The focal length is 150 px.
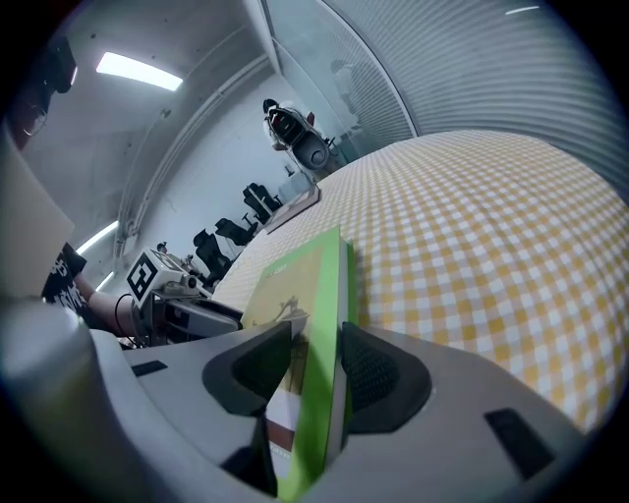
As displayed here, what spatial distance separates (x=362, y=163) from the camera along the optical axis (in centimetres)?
53.5

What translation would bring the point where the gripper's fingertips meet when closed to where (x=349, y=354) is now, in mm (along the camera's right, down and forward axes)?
(28, 11, -26)

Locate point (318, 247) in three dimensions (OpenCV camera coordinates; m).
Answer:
(0.004, -0.004, 0.156)

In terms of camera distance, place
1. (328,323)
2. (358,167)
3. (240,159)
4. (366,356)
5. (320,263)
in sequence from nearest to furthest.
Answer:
1. (366,356)
2. (328,323)
3. (320,263)
4. (358,167)
5. (240,159)

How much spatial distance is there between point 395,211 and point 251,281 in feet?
1.106

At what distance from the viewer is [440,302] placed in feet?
0.313

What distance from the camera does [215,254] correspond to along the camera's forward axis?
7.220ft

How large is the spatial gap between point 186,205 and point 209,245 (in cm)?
185.3

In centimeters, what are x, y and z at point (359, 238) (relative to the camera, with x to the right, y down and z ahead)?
(6.5, -1.9, 21.7)

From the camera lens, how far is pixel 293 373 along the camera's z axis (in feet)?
0.292

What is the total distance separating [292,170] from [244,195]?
1095 mm

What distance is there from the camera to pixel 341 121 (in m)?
1.320

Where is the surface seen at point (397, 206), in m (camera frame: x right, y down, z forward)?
(0.130, -0.071, 0.214)

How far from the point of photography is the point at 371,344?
65 millimetres

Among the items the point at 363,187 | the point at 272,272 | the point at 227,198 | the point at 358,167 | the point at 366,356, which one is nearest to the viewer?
the point at 366,356

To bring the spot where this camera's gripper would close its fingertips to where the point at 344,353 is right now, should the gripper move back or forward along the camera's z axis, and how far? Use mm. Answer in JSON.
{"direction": "back", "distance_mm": 21}

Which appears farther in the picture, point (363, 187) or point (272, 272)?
point (363, 187)

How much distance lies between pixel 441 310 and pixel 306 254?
14.2 cm

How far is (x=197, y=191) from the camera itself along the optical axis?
2712 mm

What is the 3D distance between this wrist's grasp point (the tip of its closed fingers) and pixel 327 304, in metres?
0.021

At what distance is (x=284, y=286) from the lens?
0.164 metres

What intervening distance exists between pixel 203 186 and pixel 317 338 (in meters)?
3.871

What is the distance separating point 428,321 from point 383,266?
0.074m

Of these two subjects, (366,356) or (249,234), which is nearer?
(366,356)

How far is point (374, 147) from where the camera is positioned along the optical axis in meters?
1.111

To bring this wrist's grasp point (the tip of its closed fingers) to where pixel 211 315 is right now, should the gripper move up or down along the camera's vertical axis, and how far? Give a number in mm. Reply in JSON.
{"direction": "down", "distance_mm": 21}
